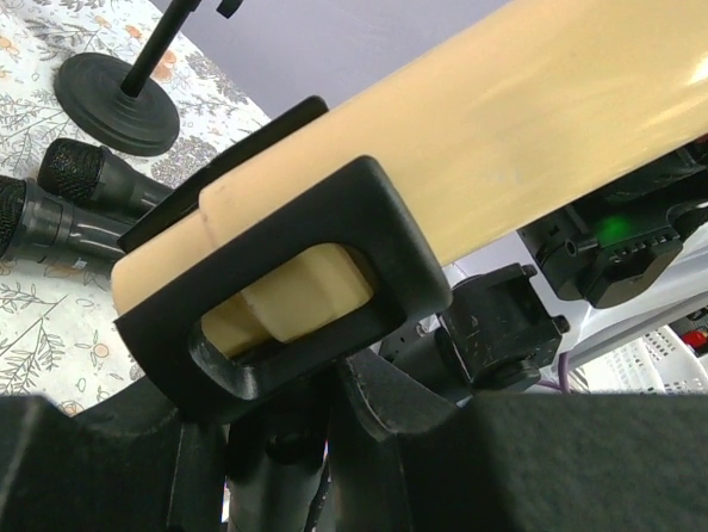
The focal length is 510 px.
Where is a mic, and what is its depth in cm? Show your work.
Position in the image: (10, 221)
Edges: (30, 259), (43, 190)
Apparent size = √((43 - 30)² + (259 - 190)²) = 70 px
True size ≈ 4.0 cm
Depth = focal length · true size / apparent size = 510 · 4.0 / 70 = 29.1 cm
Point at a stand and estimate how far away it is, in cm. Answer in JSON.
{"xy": [112, 99], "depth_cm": 42.9}
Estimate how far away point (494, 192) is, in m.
0.08
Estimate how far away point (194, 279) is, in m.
0.08
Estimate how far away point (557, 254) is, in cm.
26.7
